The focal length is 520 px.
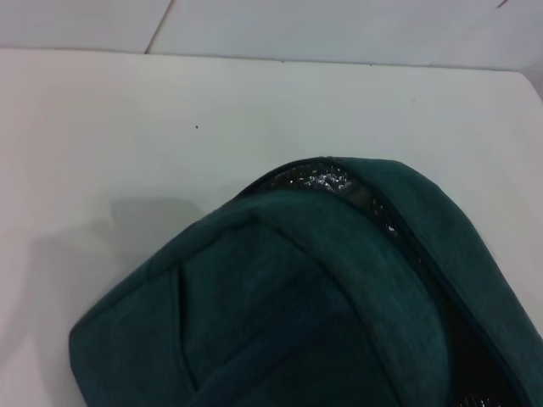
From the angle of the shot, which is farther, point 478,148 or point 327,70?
point 478,148

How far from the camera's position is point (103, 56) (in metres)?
0.38

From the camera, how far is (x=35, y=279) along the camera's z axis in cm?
29.3

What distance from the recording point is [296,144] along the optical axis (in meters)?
0.46

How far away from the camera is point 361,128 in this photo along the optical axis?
517 millimetres

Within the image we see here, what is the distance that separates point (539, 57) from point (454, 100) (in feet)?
0.71

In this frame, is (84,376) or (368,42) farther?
(368,42)

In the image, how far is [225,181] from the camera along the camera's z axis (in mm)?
396

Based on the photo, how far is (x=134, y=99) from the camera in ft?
1.25

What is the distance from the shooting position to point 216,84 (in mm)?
434

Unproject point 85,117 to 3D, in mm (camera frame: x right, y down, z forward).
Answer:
(-123, -60, 354)

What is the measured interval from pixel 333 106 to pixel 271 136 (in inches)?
3.79

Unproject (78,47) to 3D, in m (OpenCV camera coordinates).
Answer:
(-0.133, -0.112, 0.371)

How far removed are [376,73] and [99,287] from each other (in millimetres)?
391

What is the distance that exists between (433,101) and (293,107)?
219 mm

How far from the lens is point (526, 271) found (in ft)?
1.87

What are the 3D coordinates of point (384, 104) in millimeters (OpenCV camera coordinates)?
(126, -108, 554)

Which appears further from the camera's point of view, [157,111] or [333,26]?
[333,26]

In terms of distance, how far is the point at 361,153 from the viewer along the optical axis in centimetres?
50.1

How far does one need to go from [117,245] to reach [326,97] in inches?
10.61

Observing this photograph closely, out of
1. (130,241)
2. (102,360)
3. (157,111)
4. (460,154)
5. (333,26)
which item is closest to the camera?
(102,360)

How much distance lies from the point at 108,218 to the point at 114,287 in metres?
0.06

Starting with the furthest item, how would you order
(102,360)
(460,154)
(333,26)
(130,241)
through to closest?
(460,154)
(333,26)
(130,241)
(102,360)
